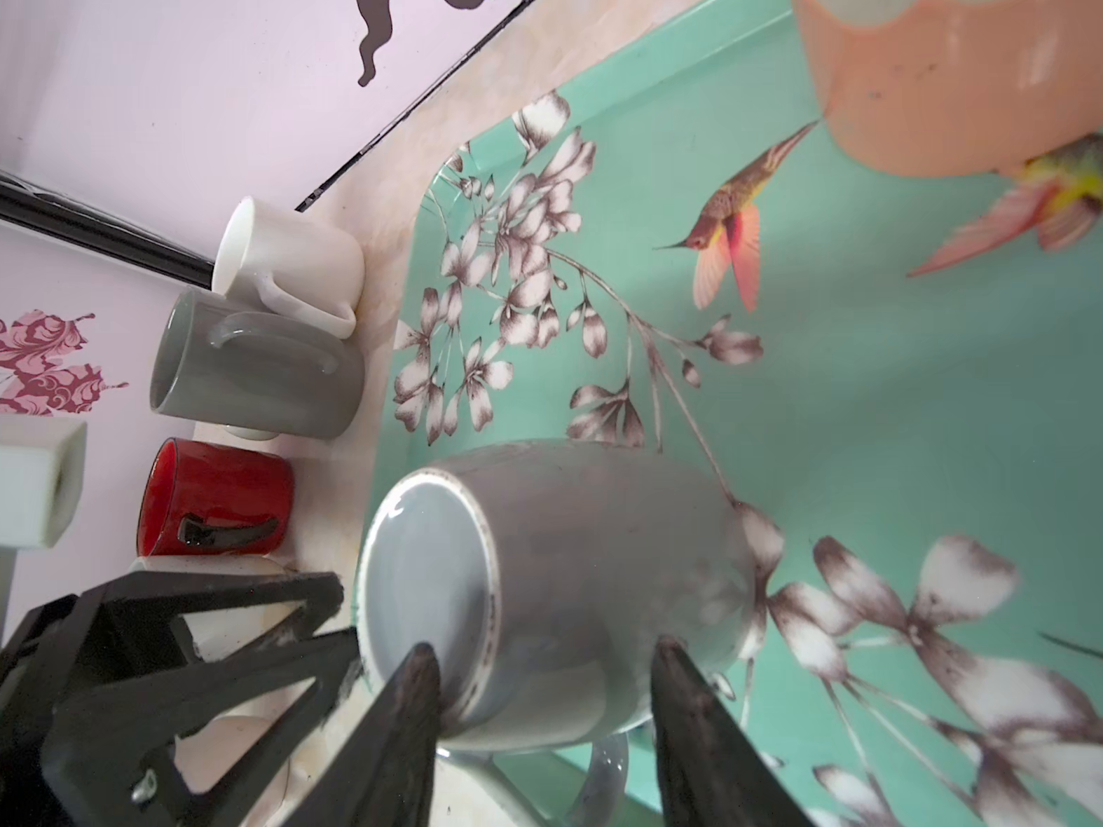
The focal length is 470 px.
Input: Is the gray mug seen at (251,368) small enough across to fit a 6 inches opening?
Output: yes
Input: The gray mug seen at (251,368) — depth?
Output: about 12.0 inches
